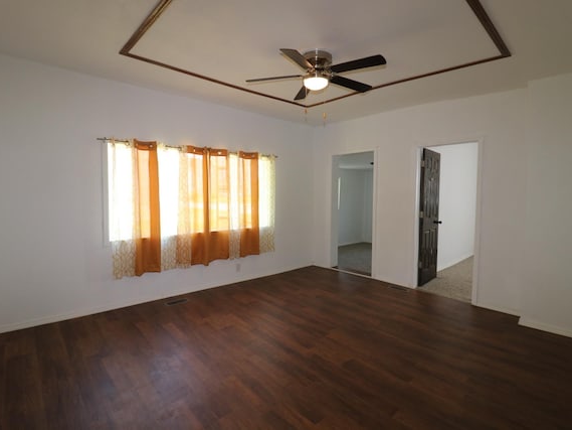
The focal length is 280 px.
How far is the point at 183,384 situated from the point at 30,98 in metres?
3.26

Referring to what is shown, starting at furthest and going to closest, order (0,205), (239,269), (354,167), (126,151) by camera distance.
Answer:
(354,167)
(239,269)
(126,151)
(0,205)

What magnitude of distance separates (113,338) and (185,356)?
88cm

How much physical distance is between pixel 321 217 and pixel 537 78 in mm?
3709

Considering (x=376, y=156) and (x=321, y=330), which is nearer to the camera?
(x=321, y=330)

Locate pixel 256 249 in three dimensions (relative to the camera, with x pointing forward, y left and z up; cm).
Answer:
(485, 50, -58)

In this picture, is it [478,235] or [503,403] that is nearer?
[503,403]

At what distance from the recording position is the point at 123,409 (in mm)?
1954

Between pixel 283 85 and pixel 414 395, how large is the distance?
11.2 ft

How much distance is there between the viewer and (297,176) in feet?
18.4

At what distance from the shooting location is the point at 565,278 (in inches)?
123

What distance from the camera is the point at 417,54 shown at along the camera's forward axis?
274 cm

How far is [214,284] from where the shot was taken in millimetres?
4481

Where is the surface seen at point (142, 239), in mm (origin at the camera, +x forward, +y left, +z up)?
(3638, 1856, -311)

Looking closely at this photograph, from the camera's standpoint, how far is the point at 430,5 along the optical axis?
1998 mm

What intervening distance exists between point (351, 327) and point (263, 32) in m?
3.05

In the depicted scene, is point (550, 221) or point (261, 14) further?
point (550, 221)

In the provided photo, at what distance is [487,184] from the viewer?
3.77 meters

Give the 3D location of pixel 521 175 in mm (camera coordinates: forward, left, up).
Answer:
(3519, -2889, 482)

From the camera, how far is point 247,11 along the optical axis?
81.5 inches

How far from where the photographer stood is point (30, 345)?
8.88ft

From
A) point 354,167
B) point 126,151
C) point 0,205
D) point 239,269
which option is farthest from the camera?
point 354,167

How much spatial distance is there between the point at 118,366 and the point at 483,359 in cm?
327
